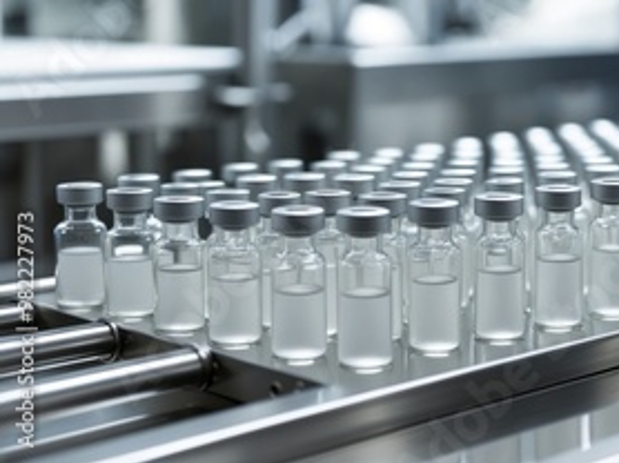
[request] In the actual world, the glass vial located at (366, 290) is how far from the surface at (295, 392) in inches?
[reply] 1.8 in
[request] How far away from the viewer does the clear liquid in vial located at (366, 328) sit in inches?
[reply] 28.2 in
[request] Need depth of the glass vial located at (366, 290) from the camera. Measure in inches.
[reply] 28.4 in
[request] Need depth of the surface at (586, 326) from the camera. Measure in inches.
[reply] 30.4 in
